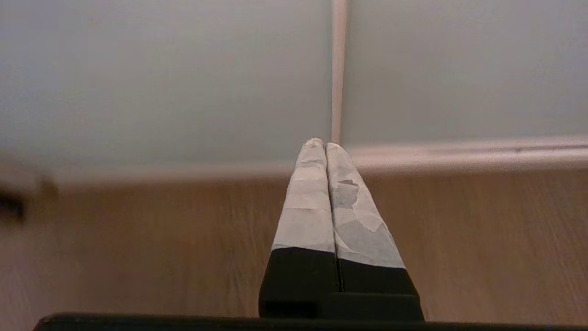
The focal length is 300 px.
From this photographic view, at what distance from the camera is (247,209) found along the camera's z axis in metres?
0.66

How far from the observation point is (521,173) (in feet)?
2.24

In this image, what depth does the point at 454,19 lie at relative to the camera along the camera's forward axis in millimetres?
491

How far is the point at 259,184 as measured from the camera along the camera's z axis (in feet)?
2.15
